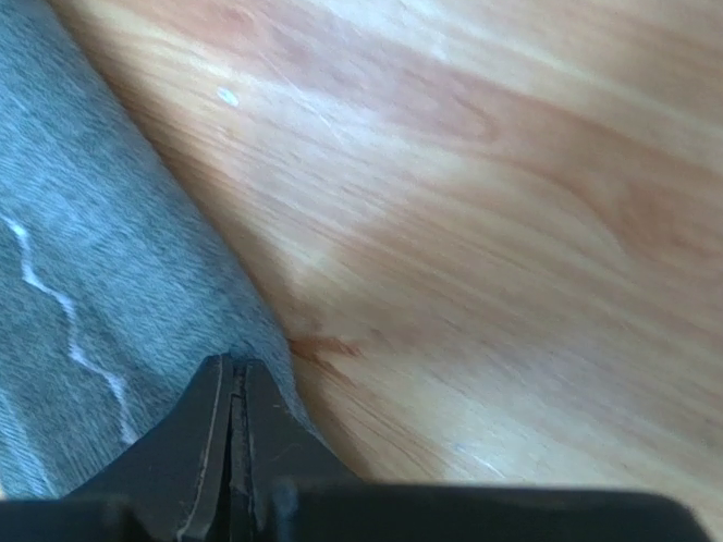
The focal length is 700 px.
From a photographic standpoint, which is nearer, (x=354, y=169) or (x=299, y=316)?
(x=354, y=169)

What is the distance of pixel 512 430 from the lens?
6.06 inches

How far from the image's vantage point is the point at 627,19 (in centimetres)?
11.4

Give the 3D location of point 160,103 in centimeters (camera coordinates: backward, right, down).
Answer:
(-14.8, -4.3, -3.6)

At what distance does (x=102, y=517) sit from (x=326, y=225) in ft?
0.38

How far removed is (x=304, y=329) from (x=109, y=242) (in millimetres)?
49

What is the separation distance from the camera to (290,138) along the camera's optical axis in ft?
0.46

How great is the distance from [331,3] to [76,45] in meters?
0.06

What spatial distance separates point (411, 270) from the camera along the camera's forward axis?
0.476 ft

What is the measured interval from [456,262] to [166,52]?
0.07 meters

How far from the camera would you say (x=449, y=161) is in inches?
5.21

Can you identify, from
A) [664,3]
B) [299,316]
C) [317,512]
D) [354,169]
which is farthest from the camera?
[299,316]

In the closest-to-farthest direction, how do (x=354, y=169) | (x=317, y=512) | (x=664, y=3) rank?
(x=317, y=512)
(x=664, y=3)
(x=354, y=169)

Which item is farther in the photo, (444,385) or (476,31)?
(444,385)

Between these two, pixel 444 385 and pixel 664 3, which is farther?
pixel 444 385

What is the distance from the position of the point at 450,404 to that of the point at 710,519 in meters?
0.05

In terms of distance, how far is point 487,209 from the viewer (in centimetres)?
13.4

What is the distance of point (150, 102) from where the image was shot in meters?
0.15

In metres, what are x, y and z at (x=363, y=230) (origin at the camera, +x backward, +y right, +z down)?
(-0.145, 0.000, -0.008)

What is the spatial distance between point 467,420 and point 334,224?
0.05m

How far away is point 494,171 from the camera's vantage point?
13.1cm

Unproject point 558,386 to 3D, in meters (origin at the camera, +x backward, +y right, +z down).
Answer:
(-0.146, 0.037, 0.023)

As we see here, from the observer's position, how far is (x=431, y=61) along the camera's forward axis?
125 mm
